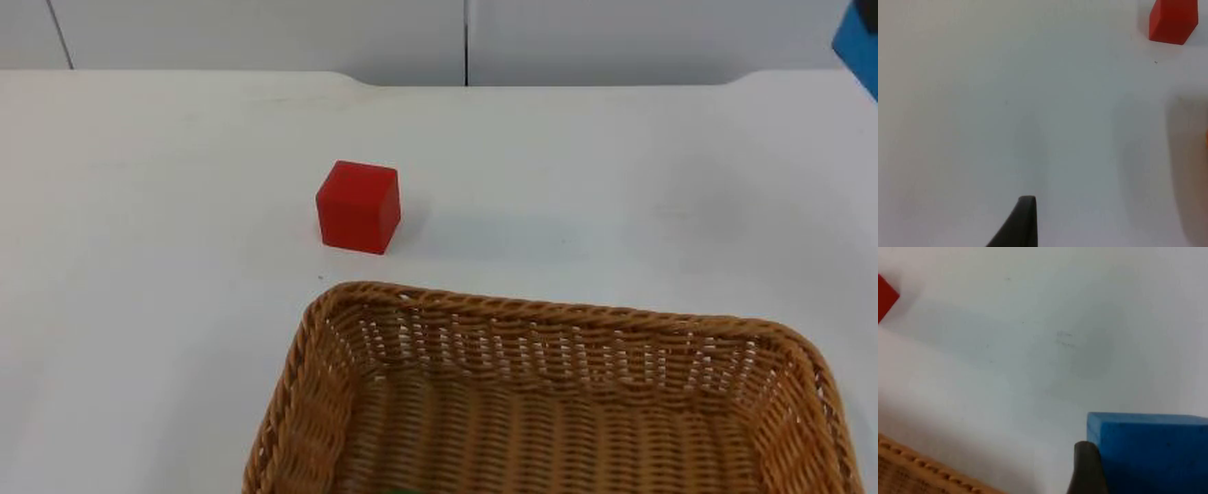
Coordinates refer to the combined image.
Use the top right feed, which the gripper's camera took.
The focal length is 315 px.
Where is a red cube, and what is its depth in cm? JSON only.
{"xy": [1173, 20], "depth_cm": 41.5}
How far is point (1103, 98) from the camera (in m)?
0.42
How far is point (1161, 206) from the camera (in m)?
0.37
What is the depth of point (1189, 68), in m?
0.44
